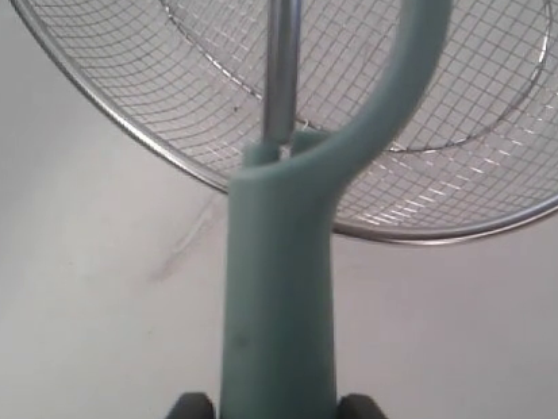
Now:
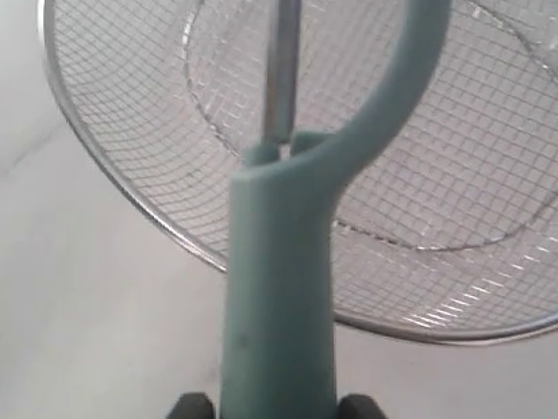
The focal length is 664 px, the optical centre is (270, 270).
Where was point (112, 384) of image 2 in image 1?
[54, 278]
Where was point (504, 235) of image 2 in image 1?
[467, 138]
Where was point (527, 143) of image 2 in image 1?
[500, 41]
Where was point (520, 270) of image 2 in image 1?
[480, 174]
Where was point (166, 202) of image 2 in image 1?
[112, 81]
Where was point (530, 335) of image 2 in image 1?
[484, 236]
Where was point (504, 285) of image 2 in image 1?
[462, 188]
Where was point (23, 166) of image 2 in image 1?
out of view
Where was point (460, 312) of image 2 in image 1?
[413, 213]
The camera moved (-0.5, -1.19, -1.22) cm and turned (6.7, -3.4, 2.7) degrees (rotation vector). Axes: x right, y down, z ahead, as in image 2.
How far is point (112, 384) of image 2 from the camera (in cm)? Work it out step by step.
In image 1: (54, 278)
Lens distortion: small
Corrected for the turn = (54, 278) rotated by (-6.7, 3.4, -2.7) degrees = (98, 365)
Disparity in y = 365 − 384 = -19 px
Pixels from centre = 365 − 270 = 95 px
Depth = (focal length × move down − pixels from centre × move ahead) ÷ disparity = (664 × (-1.19) − 95 × (-1.22)) ÷ (-19) = (-790.16 − (-115.9)) ÷ (-19) = -674.26 ÷ (-19) = 35.5 cm
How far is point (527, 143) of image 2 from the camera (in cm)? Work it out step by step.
In image 1: (500, 41)
Lens distortion: small
Corrected for the turn = (500, 41) rotated by (-6.7, 3.4, -2.7) degrees = (527, 110)
Disparity in y = 110 − 143 = -33 px
Pixels from centre = 110 − 270 = -160 px
Depth = (focal length × move down − pixels from centre × move ahead) ÷ disparity = (664 × (-1.19) − (-160) × (-1.22)) ÷ (-33) = (-790.16 − 195.2) ÷ (-33) = -985.36 ÷ (-33) = 29.9 cm
